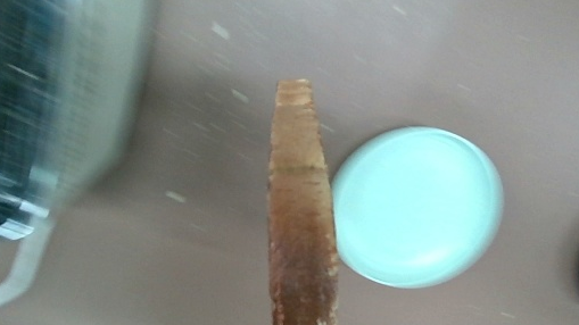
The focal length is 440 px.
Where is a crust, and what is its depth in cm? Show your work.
Position in the image: (302, 268)
Endpoints: (269, 235), (335, 234)
Apparent size = √((335 − 269)² + (235 − 234)²) = 66 px
Real size ≈ 1.7 cm
Depth = focal length × real size / apparent size = 440 × 1.7 / 66 = 11.3 cm
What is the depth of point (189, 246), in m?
0.515
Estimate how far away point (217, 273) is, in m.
0.532
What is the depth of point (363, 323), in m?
0.582
